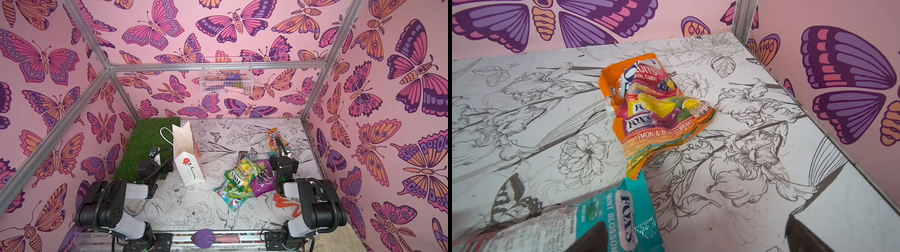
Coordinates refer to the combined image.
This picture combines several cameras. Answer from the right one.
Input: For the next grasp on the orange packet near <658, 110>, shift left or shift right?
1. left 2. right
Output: 1.
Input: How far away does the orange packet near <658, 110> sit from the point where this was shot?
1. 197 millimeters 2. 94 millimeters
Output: 1.
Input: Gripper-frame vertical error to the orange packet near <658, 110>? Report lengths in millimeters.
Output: up 16 millimeters
